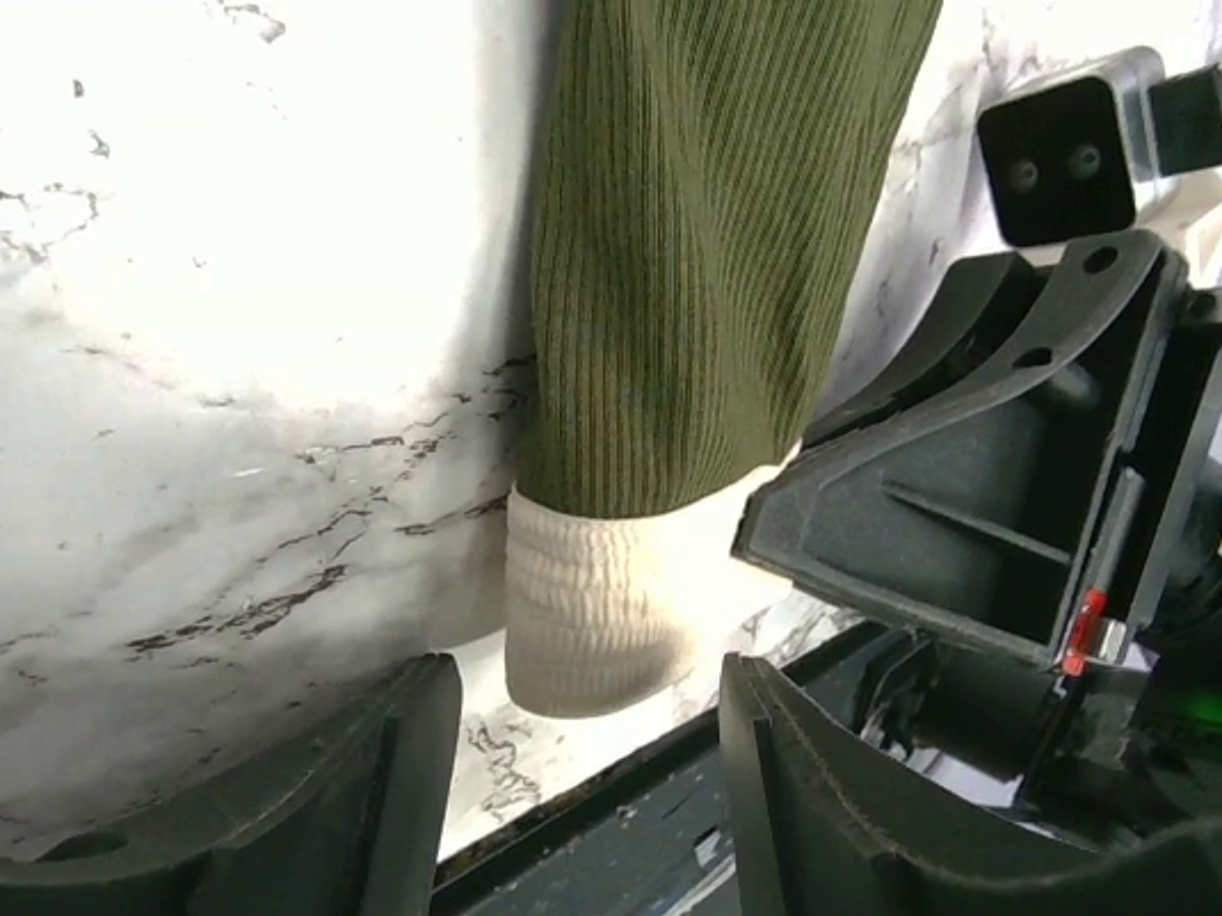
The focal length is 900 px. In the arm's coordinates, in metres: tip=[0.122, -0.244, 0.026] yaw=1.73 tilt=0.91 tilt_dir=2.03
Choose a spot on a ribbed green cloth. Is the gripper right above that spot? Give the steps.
Ribbed green cloth: at (722, 131)
Going straight down, the gripper lands at: (563, 662)
Offset right in the picture ≈ 0.039 m
Offset up in the picture ≈ 0.077 m
Picture right, in the arm's axes = (cos(yaw), sin(yaw)) = (cos(1.73), sin(1.73)) = (-0.159, 0.987)
Picture up, in the arm's axes = (-sin(yaw), cos(yaw)) = (-0.987, -0.159)
Move = offset right * picture right + offset up * picture up = 0.039 * (-0.159, 0.987) + 0.077 * (-0.987, -0.159) = (-0.082, 0.026) m
Target = tip + move = (0.122, -0.244) + (-0.082, 0.026) = (0.040, -0.218) m
Length of the move = sqrt((-0.082)^2 + 0.026^2) = 0.086 m
Lined up (within 0.02 m)? 0.086 >= 0.02, so no
